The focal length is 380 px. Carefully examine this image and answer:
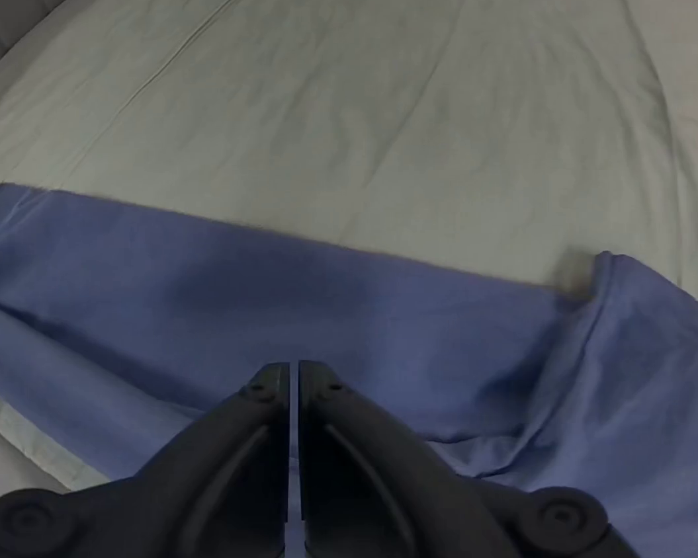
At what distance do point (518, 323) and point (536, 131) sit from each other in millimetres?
146

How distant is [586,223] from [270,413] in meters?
0.221

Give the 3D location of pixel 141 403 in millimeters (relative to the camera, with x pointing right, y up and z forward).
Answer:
(-107, -72, 176)

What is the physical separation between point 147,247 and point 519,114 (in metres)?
0.282

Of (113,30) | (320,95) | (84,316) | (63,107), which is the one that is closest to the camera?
(84,316)

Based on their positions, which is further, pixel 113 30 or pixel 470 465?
pixel 113 30

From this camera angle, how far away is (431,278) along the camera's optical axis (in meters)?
0.202

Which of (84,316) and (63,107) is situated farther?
(63,107)

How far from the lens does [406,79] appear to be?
269 mm

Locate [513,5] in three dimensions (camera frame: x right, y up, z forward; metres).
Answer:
(0.195, 0.284, 0.314)

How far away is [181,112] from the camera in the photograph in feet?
0.892

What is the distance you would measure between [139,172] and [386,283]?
0.202 m

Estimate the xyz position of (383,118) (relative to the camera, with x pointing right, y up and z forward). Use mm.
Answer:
(27, 114, 253)

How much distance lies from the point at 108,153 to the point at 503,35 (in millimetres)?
381

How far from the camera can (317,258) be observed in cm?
20.9

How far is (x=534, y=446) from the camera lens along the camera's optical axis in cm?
15.6

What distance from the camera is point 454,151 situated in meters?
0.238

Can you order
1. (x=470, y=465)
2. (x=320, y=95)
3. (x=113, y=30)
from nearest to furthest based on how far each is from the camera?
(x=470, y=465), (x=320, y=95), (x=113, y=30)

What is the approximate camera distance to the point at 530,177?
0.742 ft

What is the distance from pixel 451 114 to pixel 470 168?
51 mm

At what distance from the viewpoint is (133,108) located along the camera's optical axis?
0.919 feet

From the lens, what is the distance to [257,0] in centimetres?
34.7

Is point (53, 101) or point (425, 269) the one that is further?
point (53, 101)
